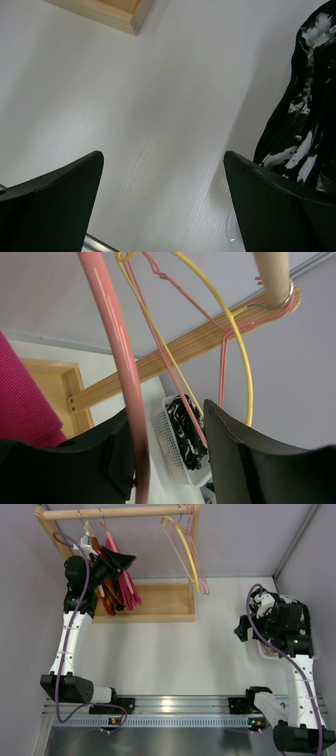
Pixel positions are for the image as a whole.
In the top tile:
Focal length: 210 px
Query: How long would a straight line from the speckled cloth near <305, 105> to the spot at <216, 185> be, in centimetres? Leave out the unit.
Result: 19.8
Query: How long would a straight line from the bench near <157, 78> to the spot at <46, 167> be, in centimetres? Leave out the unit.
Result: 27.9
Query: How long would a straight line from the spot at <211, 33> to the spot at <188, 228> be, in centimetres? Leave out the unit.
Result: 37.1
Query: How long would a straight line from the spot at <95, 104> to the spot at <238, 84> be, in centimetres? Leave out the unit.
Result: 28.0
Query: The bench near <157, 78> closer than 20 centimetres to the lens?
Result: no
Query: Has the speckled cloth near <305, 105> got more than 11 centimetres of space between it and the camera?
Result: yes
